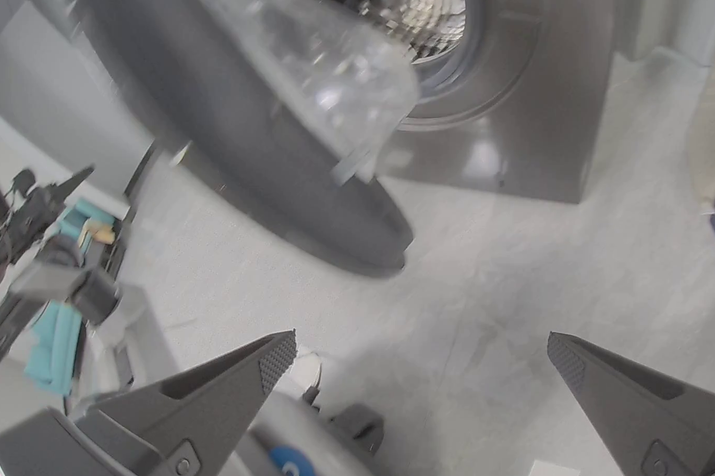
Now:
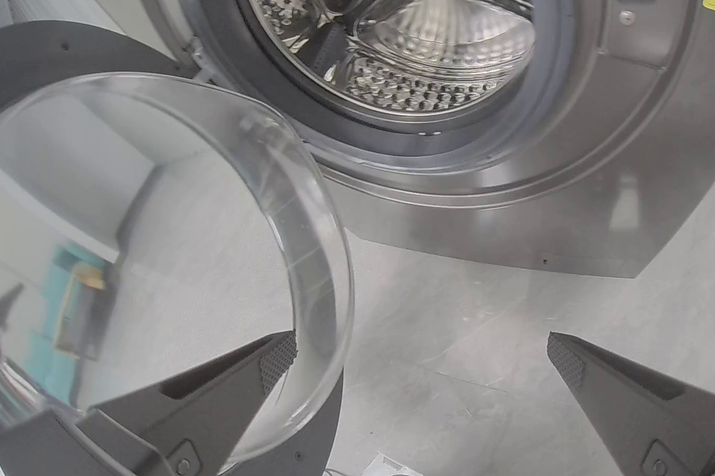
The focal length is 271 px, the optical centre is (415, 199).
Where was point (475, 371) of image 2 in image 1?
[444, 274]
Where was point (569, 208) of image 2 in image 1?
[506, 127]
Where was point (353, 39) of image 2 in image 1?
[365, 6]
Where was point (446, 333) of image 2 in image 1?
[423, 244]
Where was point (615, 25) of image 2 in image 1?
out of view
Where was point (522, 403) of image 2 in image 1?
[479, 301]
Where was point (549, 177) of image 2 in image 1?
[487, 100]
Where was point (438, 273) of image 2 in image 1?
[421, 198]
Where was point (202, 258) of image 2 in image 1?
[214, 198]
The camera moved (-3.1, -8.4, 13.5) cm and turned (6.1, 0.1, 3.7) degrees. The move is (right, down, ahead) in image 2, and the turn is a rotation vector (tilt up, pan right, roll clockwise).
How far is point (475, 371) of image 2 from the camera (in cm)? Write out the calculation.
Match in image 1: (444, 274)
Lens distortion: too large to triangulate
Estimated depth ≈ 42.3 cm
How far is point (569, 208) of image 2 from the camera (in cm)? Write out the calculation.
Match in image 1: (506, 127)
Lens distortion: too large to triangulate
Estimated depth ≈ 26.2 cm
